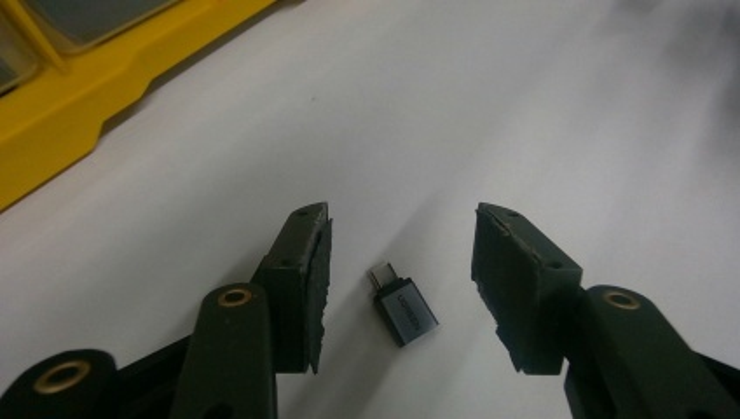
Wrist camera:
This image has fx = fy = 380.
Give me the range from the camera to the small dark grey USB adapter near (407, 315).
around 125 mm
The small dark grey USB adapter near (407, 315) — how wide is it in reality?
around 15 mm
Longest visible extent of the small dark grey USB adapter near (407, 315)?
around 28 mm
